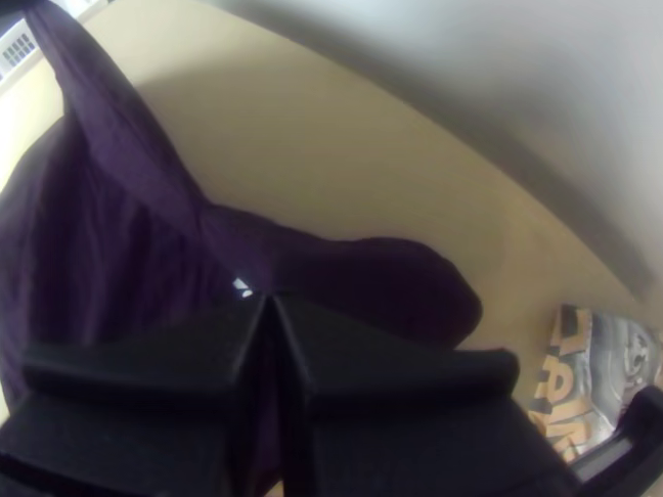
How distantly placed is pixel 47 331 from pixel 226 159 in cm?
29.2

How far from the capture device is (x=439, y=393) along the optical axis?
0.042 metres

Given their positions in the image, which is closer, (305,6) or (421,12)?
(421,12)

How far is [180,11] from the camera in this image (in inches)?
18.71

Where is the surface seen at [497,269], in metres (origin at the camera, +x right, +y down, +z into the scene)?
(0.173, 0.025, 0.336)

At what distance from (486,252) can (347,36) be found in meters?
0.523

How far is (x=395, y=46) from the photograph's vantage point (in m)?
0.557

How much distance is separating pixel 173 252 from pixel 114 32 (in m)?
0.493

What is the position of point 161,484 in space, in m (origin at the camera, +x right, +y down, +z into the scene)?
(-0.016, 0.026, 0.028)

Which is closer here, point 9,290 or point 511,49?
point 9,290

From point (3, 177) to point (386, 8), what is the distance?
711 mm

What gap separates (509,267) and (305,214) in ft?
0.728

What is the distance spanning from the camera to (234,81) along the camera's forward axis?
16.23 inches

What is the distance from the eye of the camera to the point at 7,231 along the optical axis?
1.081ft

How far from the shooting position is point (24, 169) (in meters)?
0.364

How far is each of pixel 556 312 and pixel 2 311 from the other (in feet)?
2.148

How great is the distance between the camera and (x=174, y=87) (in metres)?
0.412

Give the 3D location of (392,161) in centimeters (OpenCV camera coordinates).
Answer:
(6.8, -9.4, 37.3)

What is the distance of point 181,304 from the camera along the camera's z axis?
312 mm

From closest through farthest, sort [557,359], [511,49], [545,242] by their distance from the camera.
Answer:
[557,359] → [545,242] → [511,49]

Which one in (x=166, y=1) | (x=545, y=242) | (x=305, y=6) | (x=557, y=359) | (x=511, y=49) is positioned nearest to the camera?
(x=557, y=359)

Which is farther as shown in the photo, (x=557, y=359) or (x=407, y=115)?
(x=407, y=115)

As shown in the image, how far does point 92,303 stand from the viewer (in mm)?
301
